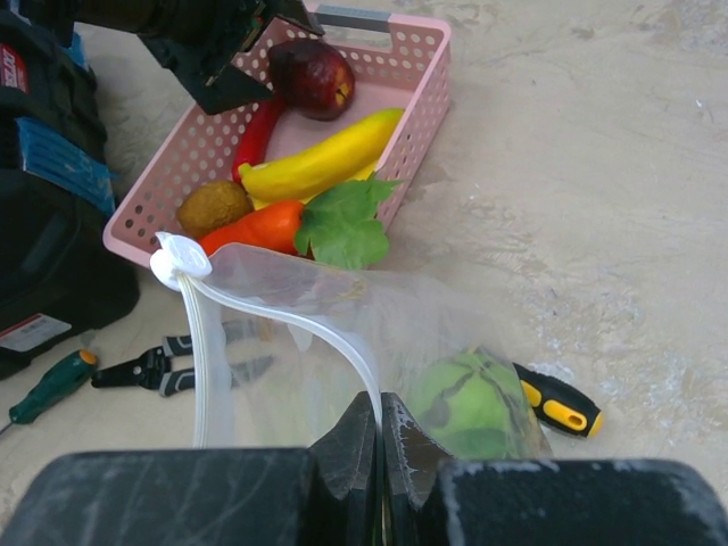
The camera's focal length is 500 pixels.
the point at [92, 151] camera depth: 528 mm
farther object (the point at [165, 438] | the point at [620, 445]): The point at [165, 438]
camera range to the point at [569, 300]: 381 mm
